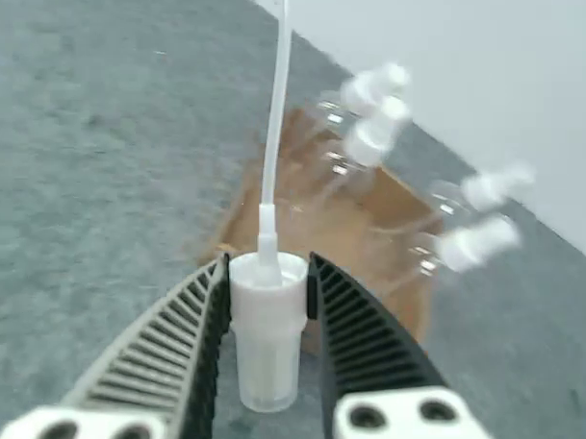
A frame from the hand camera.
Figure out whether the surface at <155, 72> or the surface at <61, 90> is nearer the camera.
(1) the surface at <61, 90>
(2) the surface at <155, 72>
Answer: 1
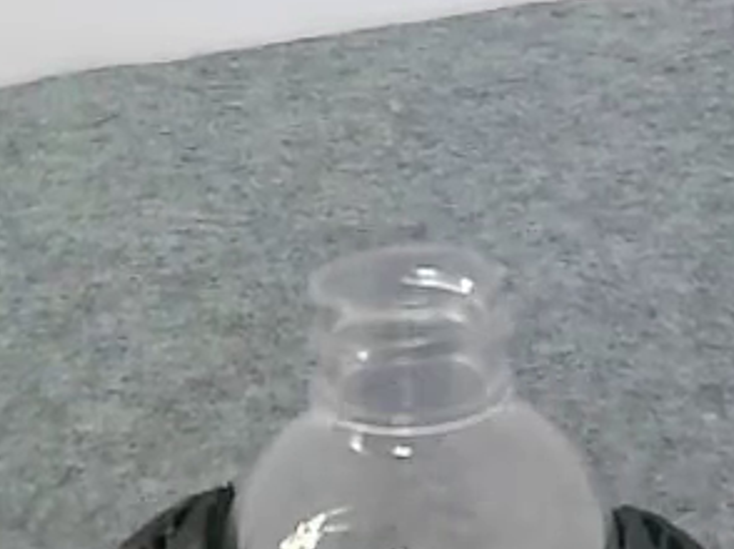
Figure out whether the surface at <717, 328> or the surface at <548, 11> is nearer the camera.
(1) the surface at <548, 11>
(2) the surface at <717, 328>
Answer: 2
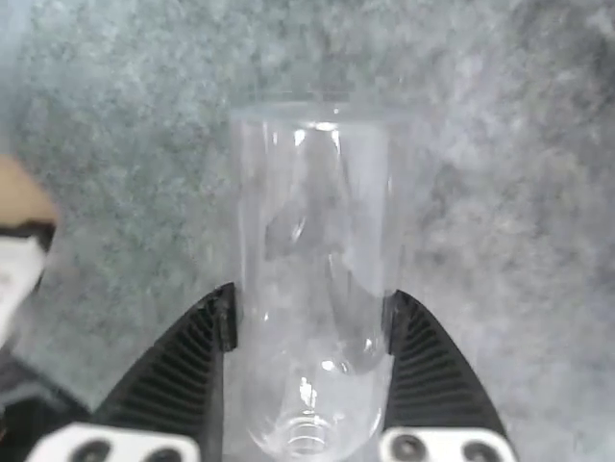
Figure out whether the surface at <156, 431> or the surface at <46, 429> is nearer the camera.
(1) the surface at <46, 429>
(2) the surface at <156, 431>
Answer: 2
